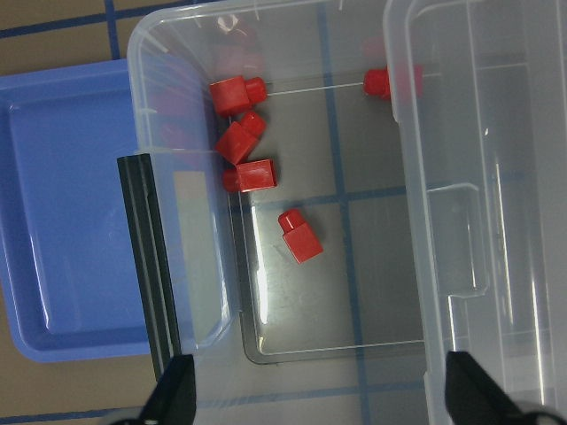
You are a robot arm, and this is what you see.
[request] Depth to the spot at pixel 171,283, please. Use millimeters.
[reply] About 304 mm.
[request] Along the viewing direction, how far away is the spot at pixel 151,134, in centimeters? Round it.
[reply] Roughly 31 cm.
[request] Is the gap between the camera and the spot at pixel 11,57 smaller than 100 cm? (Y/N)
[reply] Y
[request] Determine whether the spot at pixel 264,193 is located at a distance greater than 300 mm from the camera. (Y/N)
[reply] Y
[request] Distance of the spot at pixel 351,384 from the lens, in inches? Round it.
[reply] It's about 19 in away.
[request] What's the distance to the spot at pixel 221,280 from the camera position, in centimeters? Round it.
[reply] It's roughly 43 cm from the lens.
